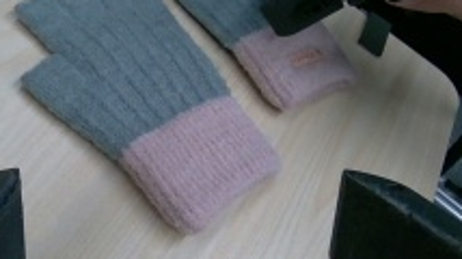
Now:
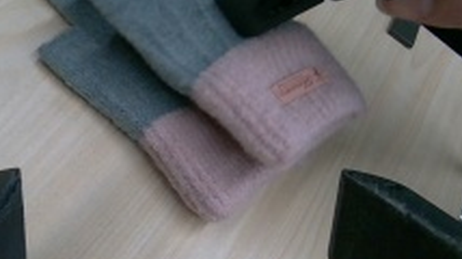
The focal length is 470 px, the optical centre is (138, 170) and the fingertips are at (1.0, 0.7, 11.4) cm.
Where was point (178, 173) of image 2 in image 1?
[155, 190]
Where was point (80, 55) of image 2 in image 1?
[61, 81]
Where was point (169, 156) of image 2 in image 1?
[146, 174]
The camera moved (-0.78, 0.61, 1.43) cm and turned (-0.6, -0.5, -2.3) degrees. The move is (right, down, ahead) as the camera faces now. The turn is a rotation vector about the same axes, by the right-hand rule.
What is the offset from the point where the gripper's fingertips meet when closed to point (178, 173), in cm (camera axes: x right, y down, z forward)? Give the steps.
Match in image 1: (155, 190)
Lens distortion: small
Corrected for the turn = (155, 190) rotated by (0.6, 0.5, 2.3) degrees = (158, 186)
Disparity in x = 158 − 178 = -20 px
Pixels from centre = 158 − 138 = 20 px
Depth = (focal length × move right − pixels from centre × move ahead) ÷ disparity = (470 × (-0.78) − 20 × 1.43) ÷ (-20) = (-366.6 − 28.6) ÷ (-20) = -395.2 ÷ (-20) = 19.8 cm
Right of the camera = (x − centre x) × depth ÷ focal length = (178 − 138) × 19.8 ÷ 470 = 1.7 cm
Down from the camera = (y − centre y) × depth ÷ focal length = (173 − 170) × 19.8 ÷ 470 = 0.1 cm
From the fingertips = (right, down, depth) − fingertips = (1.7, 0.1, 19.8) − (1.0, 0.7, 11.4) = (0.7, -0.6, 8.4) cm
Is that point where the fingertips would close? no
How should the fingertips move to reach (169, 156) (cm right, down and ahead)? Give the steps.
Match in image 1: (146, 174)
Lens distortion: small
Corrected for the turn = (146, 174) rotated by (0.6, 0.5, 2.3) degrees = (150, 169)
Disparity in x = 150 − 169 = -19 px
Pixels from centre = 150 − 138 = 12 px
Depth = (focal length × move right − pixels from centre × move ahead) ÷ disparity = (470 × (-0.78) − 12 × 1.43) ÷ (-19) = (-366.6 − 17.16) ÷ (-19) = -383.76 ÷ (-19) = 20.2 cm
Right of the camera = (x − centre x) × depth ÷ focal length = (169 − 138) × 20.2 ÷ 470 = 1.3 cm
Down from the camera = (y − centre y) × depth ÷ focal length = (156 − 170) × 20.2 ÷ 470 = -0.6 cm
From the fingertips = (right, down, depth) − fingertips = (1.3, -0.6, 20.2) − (1.0, 0.7, 11.4) = (0.3, -1.3, 8.8) cm
Is that point where the fingertips would close? no
